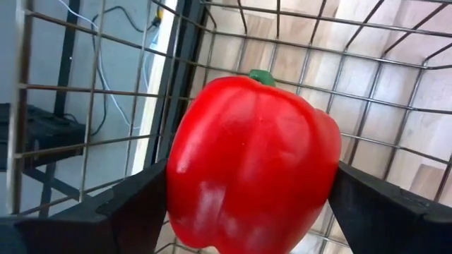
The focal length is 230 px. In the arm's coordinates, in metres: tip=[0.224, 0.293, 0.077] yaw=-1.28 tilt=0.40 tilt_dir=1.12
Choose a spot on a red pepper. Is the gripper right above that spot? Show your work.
Red pepper: pixel (251, 166)
Going straight down, the gripper lands at: (249, 169)
Gap right in the image ≈ 0.006 m
Gap up in the image ≈ 0.007 m
Image right, in the arm's axes = (cos(yaw), sin(yaw)) = (cos(-1.28), sin(-1.28)) = (0.287, -0.958)
Image up, in the arm's axes = (-sin(yaw), cos(yaw)) = (0.958, 0.287)
Move = gap right * image right + gap up * image up = 0.006 * (0.287, -0.958) + 0.007 * (0.958, 0.287) = (0.008, -0.004) m
Target = tip + move = (0.224, 0.293) + (0.008, -0.004) = (0.232, 0.289) m
Length of the move = sqrt(0.008^2 + (-0.004)^2) = 0.009 m
Lined up (within 0.02 m)? 0.009 < 0.02, so yes
